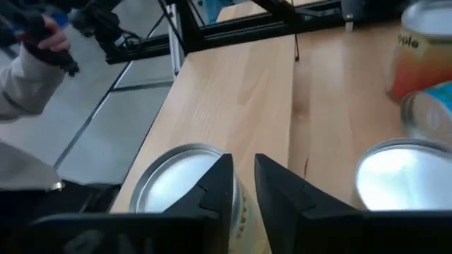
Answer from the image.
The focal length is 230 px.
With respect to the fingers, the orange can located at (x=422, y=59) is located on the right.
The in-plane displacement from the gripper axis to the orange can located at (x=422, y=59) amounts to 17.9 cm right and 4.0 cm up.
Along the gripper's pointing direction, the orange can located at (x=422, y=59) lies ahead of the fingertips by 13.2 cm.
